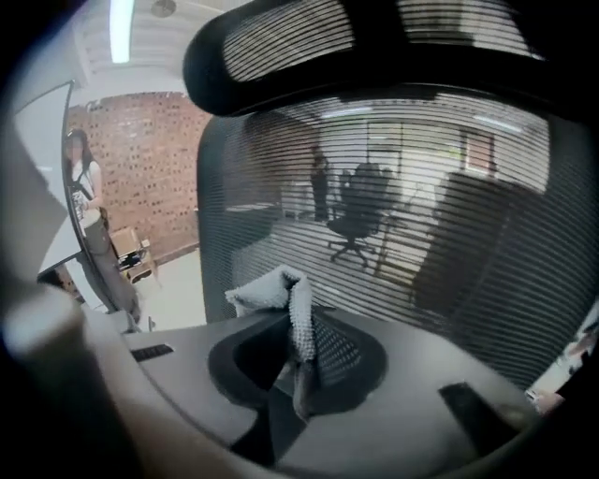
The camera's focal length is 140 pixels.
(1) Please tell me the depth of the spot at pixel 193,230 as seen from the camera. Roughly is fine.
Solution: Somewhere near 1.85 m.
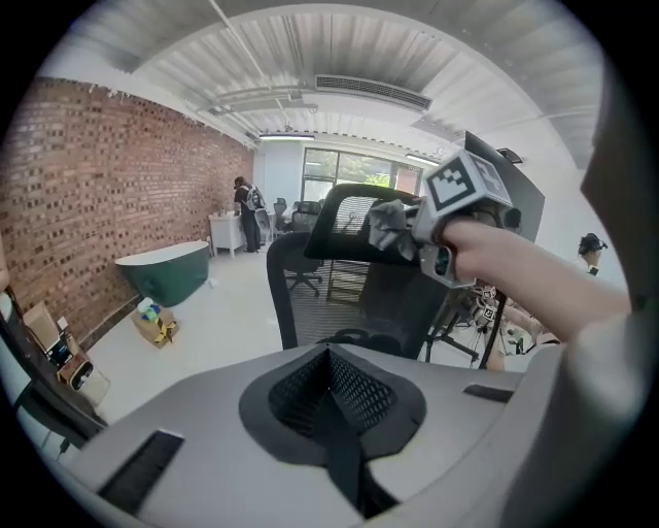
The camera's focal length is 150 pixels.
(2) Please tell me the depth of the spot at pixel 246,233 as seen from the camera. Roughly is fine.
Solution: Somewhere near 2.87 m.
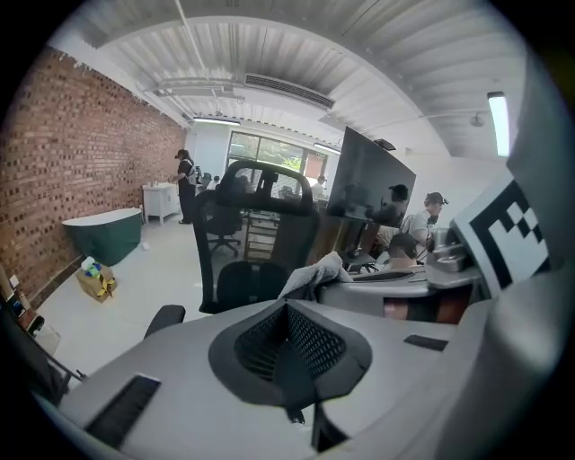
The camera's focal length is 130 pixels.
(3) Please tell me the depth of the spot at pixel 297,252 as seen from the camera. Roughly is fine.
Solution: Somewhere near 0.59 m.
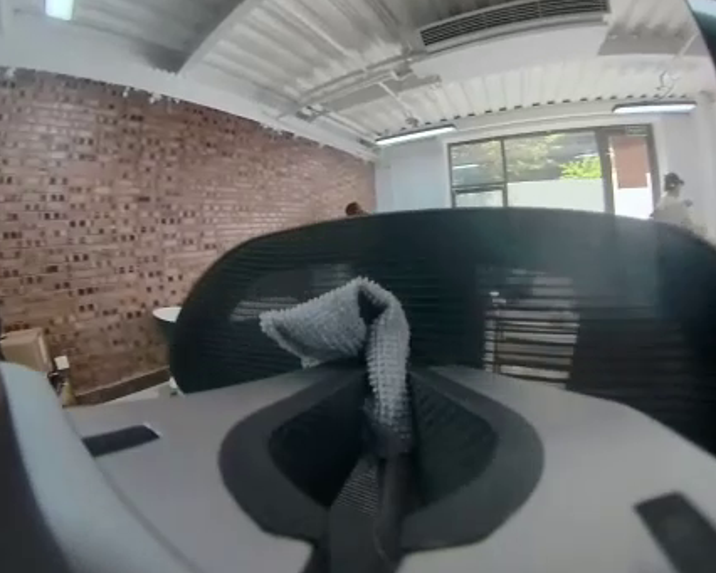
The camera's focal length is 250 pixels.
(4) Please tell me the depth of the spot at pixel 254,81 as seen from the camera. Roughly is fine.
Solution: Somewhere near 2.09 m.
